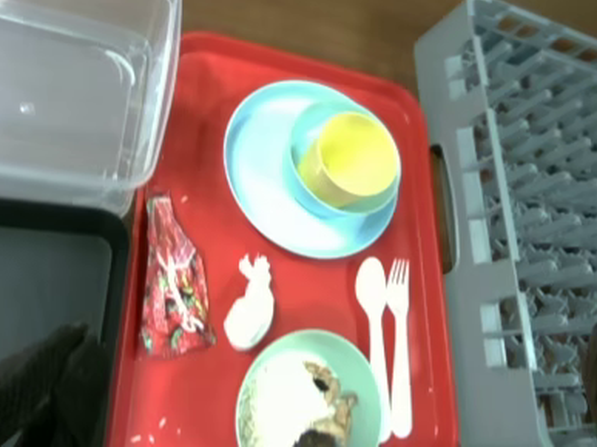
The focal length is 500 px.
1. Suppose two copies of the red tray at (181, 390) slid sideways at the same speed in opposite directions. Which way, left or right, is the one that exits the photo last going?
Right.
2. Which border of the frame, right or left, lies furthest from the red tray at (181, 390)?
Right.
